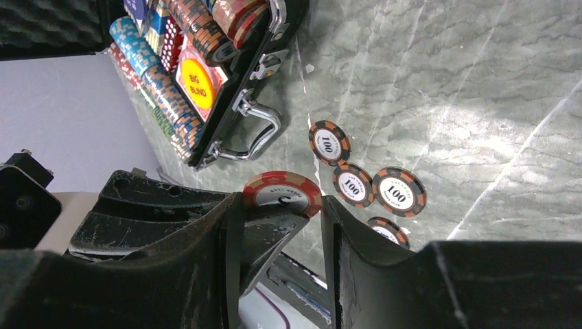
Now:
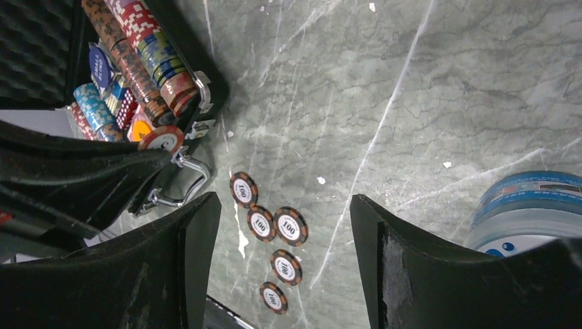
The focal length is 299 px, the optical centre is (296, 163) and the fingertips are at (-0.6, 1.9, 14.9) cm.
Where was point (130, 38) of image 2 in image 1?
out of view
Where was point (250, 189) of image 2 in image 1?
[338, 143]
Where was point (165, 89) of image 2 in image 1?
[219, 8]
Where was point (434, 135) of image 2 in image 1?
out of view
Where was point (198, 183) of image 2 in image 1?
[265, 134]
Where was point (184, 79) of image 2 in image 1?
out of view
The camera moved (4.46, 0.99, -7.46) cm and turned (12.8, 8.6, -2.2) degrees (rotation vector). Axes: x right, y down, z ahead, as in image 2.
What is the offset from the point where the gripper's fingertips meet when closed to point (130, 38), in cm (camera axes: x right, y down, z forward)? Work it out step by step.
Match in image 1: out of view, so can't triangulate
Estimated depth ≈ 27.6 cm
Right of the camera ≈ -15.5 cm
Down from the camera ≈ -11.7 cm
From the fingertips = (right, down, depth) − fingertips = (-15.5, -11.7, 27.6) − (-0.6, 1.9, 14.9) = (-14.9, -13.6, 12.7) cm
Is that point where the fingertips would close? no
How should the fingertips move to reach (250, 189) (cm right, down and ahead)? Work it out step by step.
Match in image 1: (338, 143)
Lens distortion: small
With the camera's turn undone = (338, 143) rotated by (-12.8, -8.6, 2.2) degrees = (292, 211)
Shift in x = 292 − 250 = 42 px
Pixels from centre = 292 − 296 = -4 px
Depth = (focal length × move right − pixels from centre × move ahead) ÷ shift = (299 × 4.46 − (-4) × (-7.46)) ÷ 42 = (1333.54 − 29.84) ÷ 42 = 1303.7 ÷ 42 = 31.0 cm
Right of the camera = (x − centre x) × depth ÷ focal length = (250 − 296) × 31.0 ÷ 299 = -4.8 cm
Down from the camera = (y − centre y) × depth ÷ focal length = (189 − 163) × 31.0 ÷ 299 = 2.7 cm
From the fingertips = (right, down, depth) − fingertips = (-4.8, 2.7, 31.0) − (-0.6, 1.9, 14.9) = (-4.2, 0.8, 16.1) cm
Is that point where the fingertips would close? no
